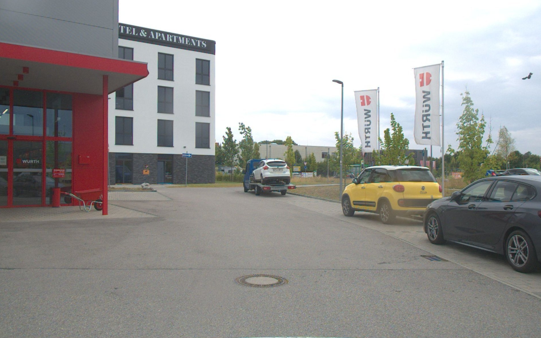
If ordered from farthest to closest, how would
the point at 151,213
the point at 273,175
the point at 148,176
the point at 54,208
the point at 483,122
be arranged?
the point at 148,176, the point at 273,175, the point at 483,122, the point at 54,208, the point at 151,213

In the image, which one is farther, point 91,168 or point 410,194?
point 91,168

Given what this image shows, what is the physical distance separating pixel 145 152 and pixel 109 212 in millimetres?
31130

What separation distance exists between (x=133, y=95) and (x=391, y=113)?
1082 inches

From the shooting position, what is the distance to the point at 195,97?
48.1 meters

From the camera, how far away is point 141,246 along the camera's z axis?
863 cm

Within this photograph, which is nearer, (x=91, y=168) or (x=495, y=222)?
(x=495, y=222)

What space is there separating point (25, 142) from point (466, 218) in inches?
575

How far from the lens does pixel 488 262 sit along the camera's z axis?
305 inches

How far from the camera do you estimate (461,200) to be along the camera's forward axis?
8912 mm

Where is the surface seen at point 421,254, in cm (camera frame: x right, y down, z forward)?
(276, 148, 840)

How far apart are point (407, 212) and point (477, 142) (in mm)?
7724

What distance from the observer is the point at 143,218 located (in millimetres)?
13274

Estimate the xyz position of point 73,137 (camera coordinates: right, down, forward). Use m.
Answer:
(-7.27, -1.12, 17.10)

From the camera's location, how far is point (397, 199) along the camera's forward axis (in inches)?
512

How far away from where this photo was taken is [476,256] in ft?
27.2

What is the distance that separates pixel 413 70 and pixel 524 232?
18238mm

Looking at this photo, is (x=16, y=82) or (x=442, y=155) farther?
(x=442, y=155)

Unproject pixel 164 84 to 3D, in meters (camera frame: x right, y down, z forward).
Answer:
(-10.55, -8.07, 46.20)

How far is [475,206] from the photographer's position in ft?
27.4

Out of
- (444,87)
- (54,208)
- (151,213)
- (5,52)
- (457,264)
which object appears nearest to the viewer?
(457,264)

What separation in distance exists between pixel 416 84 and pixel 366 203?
11.7 meters

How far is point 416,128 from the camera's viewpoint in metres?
23.8
